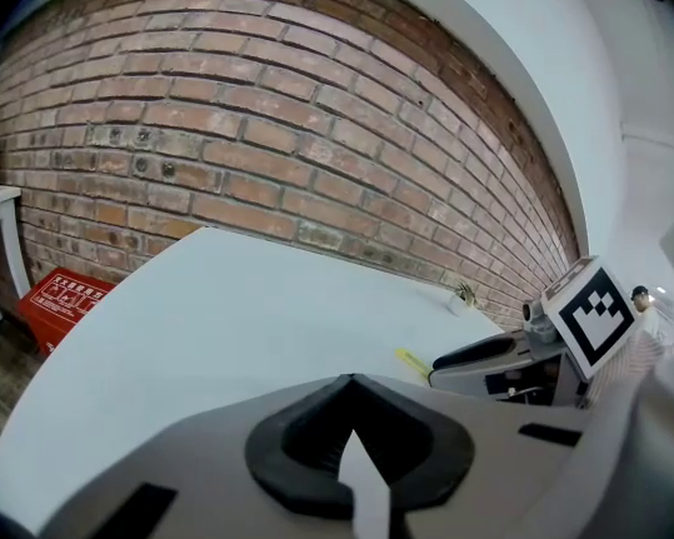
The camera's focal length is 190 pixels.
**What's the camera depth reading for the knife located at [413, 360]? Measure in meters. Number only.**
0.213

**How far from the camera would you say the point at [173, 283] is? Measure in meters. Number only.**
0.182

**Depth reading at the point at [208, 322]? Measure in meters. Number only.**
0.160

**Depth of the point at [255, 272] minus depth of the point at [340, 325]? Measure in meters. Number only.**
0.043

**Compute the depth of the point at [419, 191] in camera coordinates. Measure in meters. Number only.**
0.438

**the camera and the point at [210, 372] more than 0.054 metres apart?**
Yes.

**Distance, the knife located at [413, 360] to the point at [419, 191]? Measure in meters. Number only.**
0.405

**Quick one: depth of the point at [216, 150]? Measure in meters. Number only.**
0.310

